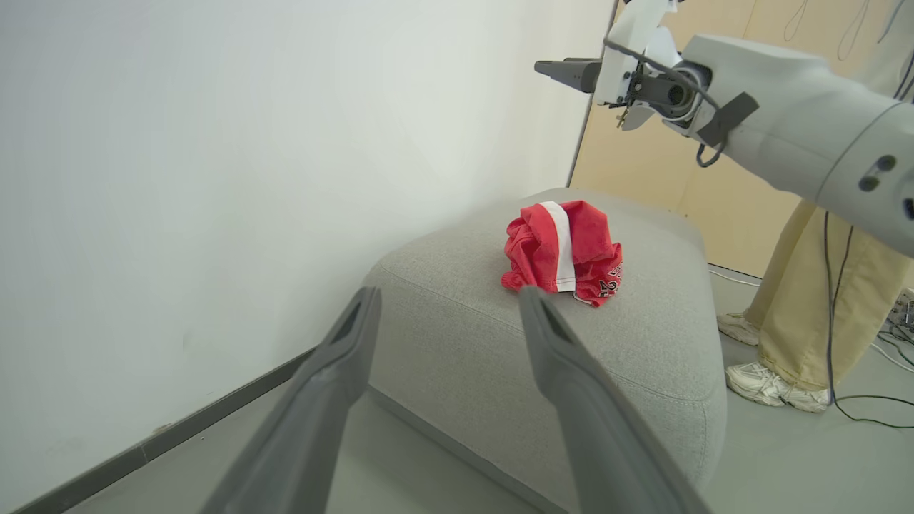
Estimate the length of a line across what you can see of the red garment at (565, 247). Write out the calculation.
Physical size: about 12.5 cm
Edges: (556, 291), (575, 200)
Size in pixels = sqrt((575 - 556)^2 + (291 - 200)^2) = 93 px
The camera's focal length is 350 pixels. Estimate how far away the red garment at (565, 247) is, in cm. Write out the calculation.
Distance from the camera = focal length * physical size / size in pixels = 350 * 12.5 / 93 = 47.0 cm
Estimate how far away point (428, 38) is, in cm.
75.1
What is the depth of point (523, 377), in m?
0.458
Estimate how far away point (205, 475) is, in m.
0.572
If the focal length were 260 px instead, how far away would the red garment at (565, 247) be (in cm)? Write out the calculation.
Distance from the camera = focal length * physical size / size in pixels = 260 * 12.5 / 93 = 34.9 cm
